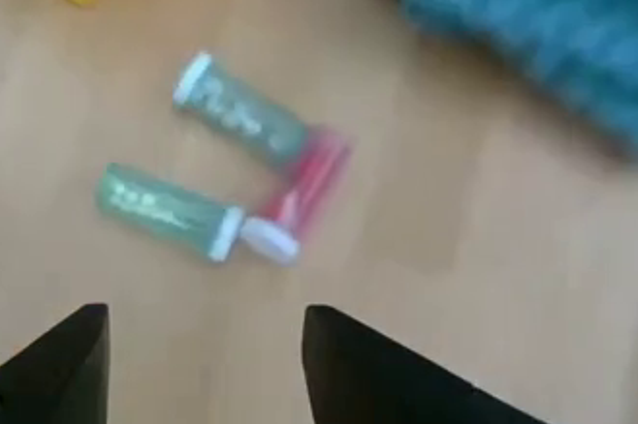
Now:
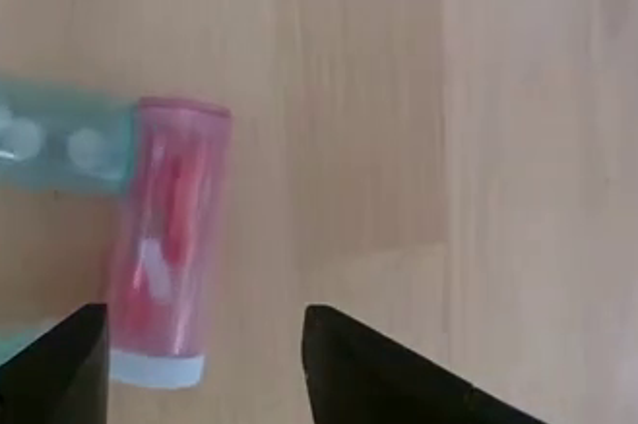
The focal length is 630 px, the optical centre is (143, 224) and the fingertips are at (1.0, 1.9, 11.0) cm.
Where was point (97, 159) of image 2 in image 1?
[281, 147]
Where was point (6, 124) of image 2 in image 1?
[247, 117]
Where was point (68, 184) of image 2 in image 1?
[261, 156]
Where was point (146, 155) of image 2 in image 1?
[305, 152]
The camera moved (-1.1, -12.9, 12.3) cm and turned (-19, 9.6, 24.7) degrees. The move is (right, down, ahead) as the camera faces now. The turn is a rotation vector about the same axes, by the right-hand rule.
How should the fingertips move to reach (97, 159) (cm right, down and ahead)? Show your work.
In image 1: (281, 147)
Lens distortion: small
With the camera's turn undone = (281, 147) rotated by (19, -9.6, -24.7) degrees = (89, -108)
Disparity in y = -108 - 159 = -267 px
Pixels from centre = -108 - 224 = -332 px
Depth = (focal length × move down - pixels from centre × move ahead) / disparity = (630 × (-12.9) - (-332) × 12.3) / (-267) = (-8127 - (-4083.6)) / (-267) = -4043.4 / (-267) = 15.1 cm
Right of the camera = (x - centre x) × depth / focal length = (97 - 143) × 15.1 / 630 = -1.1 cm
Down from the camera = (y - centre y) × depth / focal length = (159 - 224) × 15.1 / 630 = -1.6 cm
From the fingertips = (right, down, depth) - fingertips = (-1.1, -1.6, 15.1) - (1.0, 1.9, 11.0) = (-2.1, -3.5, 4.1) cm
Is that point where the fingertips would close? no
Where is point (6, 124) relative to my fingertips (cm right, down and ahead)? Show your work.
In image 1: (247, 117)
Lens distortion: small
With the camera's turn undone = (247, 117) rotated by (19, -9.6, -24.7) degrees = (40, -128)
Disparity in y = -128 - 124 = -252 px
Pixels from centre = -128 - 224 = -352 px
Depth = (focal length × move down - pixels from centre × move ahead) / disparity = (630 × (-12.9) - (-352) × 12.3) / (-252) = (-8127 - (-4329.6)) / (-252) = -3797.4 / (-252) = 15.1 cm
Right of the camera = (x - centre x) × depth / focal length = (6 - 143) × 15.1 / 630 = -3.3 cm
Down from the camera = (y - centre y) × depth / focal length = (124 - 224) × 15.1 / 630 = -2.4 cm
From the fingertips = (right, down, depth) - fingertips = (-3.3, -2.4, 15.1) - (1.0, 1.9, 11.0) = (-4.3, -4.3, 4.1) cm
Is that point where the fingertips would close? no
